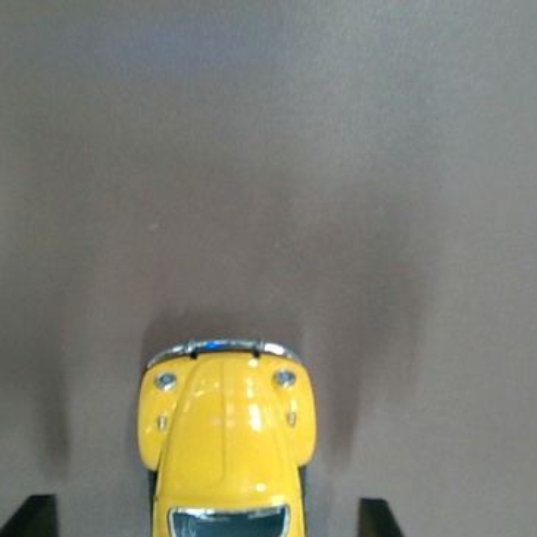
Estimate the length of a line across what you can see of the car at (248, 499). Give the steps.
Physical span ≈ 3.7 cm
Edge pixels: (150, 499), (303, 499)
Span in pixels = 303 − 150 = 153 px
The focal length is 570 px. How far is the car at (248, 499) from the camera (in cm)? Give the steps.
Distance = focal length × physical span / span in pixels = 570 × 3.7 / 153 = 13.8 cm
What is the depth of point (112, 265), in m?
0.151
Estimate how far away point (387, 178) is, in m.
0.154
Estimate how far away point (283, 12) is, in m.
0.144
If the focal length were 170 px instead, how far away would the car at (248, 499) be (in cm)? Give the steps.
Distance = focal length × physical span / span in pixels = 170 × 3.7 / 153 = 4.1 cm
